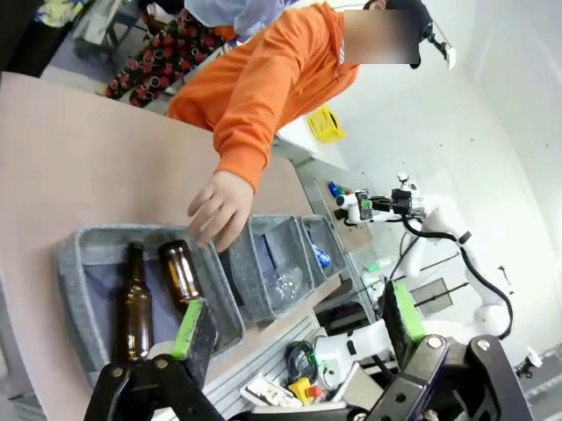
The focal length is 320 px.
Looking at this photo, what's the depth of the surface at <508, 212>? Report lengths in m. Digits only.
2.80
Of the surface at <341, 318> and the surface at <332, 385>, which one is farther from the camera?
surface at <341, 318>
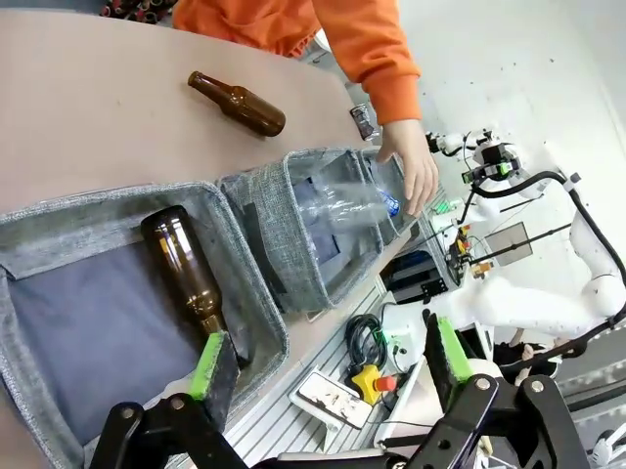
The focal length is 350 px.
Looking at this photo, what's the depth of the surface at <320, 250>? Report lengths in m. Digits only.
0.64
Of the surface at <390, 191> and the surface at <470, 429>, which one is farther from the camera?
surface at <390, 191>
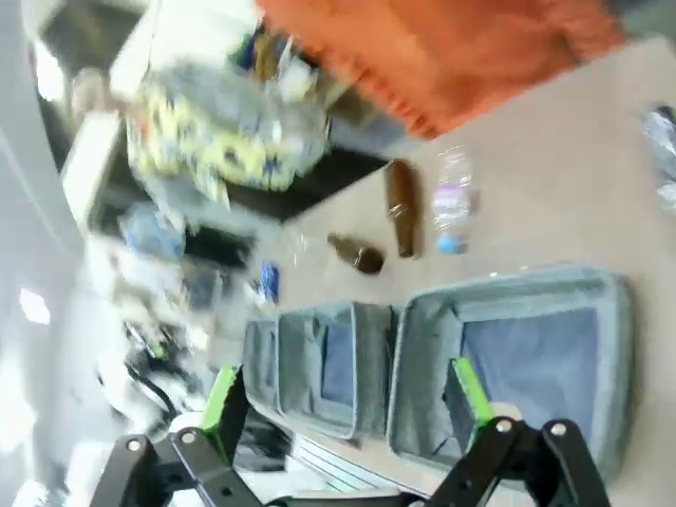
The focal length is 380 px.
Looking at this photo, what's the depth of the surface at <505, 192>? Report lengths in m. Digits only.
0.50
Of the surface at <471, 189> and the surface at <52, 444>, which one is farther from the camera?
surface at <52, 444>
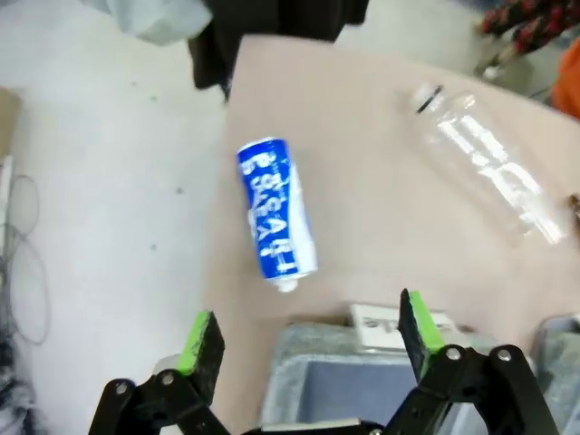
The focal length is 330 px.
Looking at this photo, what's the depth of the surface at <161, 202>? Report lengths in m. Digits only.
1.18
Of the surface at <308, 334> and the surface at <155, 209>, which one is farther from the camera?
surface at <155, 209>
